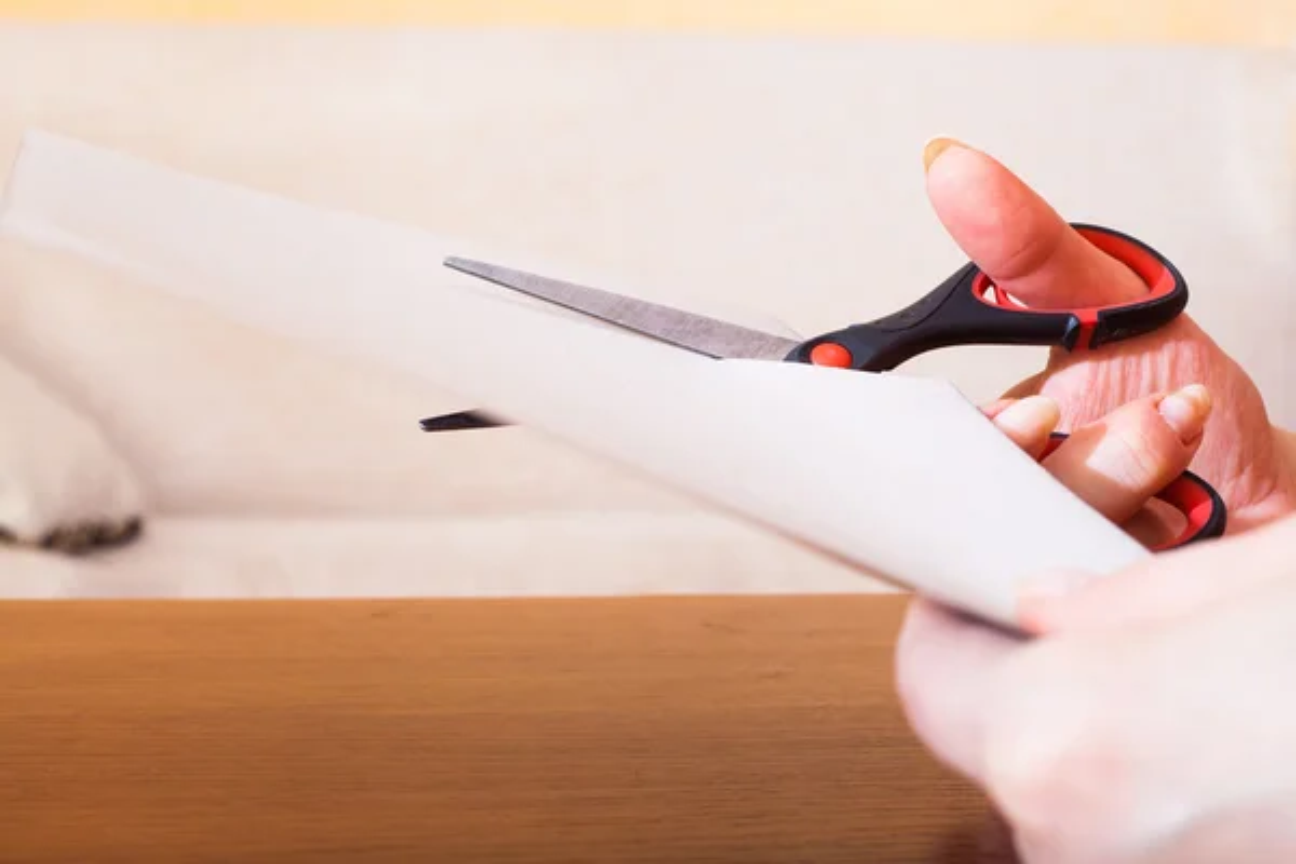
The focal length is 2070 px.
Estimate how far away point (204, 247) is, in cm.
48.4
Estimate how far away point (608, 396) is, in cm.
41.8
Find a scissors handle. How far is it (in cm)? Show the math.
Location: (1005, 316)
Edges: (789, 355), (1186, 286)
Span in the image = √((1186 − 789)² + (355 − 286)²) = 403 px
Physical span ≈ 11.5 cm
Depth = focal length × physical span / span in the image = 2070 × 11.5 / 403 = 59.1 cm
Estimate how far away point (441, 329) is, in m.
0.441
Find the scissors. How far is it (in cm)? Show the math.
Location: (901, 335)
Edges: (448, 264), (1167, 322)
Span in the image = √((1167 − 448)² + (322 − 264)²) = 721 px
Physical span ≈ 20.3 cm
Depth = focal length × physical span / span in the image = 2070 × 20.3 / 721 = 58.3 cm
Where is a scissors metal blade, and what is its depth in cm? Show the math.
Location: (640, 314)
Edges: (446, 262), (787, 353)
Span in the image = √((787 − 446)² + (353 − 262)²) = 353 px
Physical span ≈ 9.0 cm
Depth = focal length × physical span / span in the image = 2070 × 9.0 / 353 = 52.8 cm
